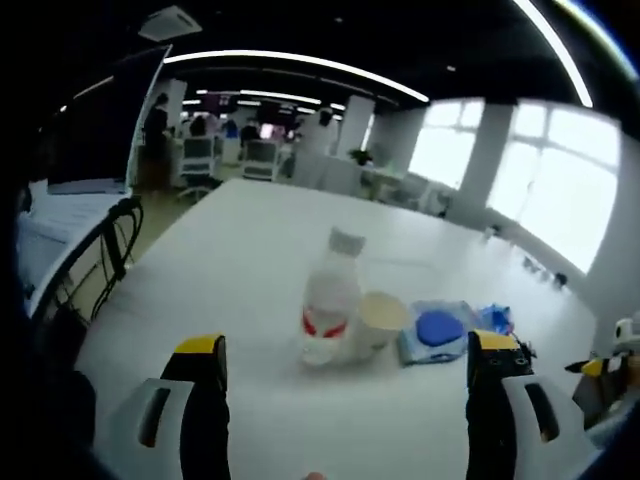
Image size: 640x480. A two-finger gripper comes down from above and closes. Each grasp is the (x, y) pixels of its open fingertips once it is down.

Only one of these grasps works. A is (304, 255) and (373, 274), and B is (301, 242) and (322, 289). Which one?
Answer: A

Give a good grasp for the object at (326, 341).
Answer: [[304, 261], [373, 272]]

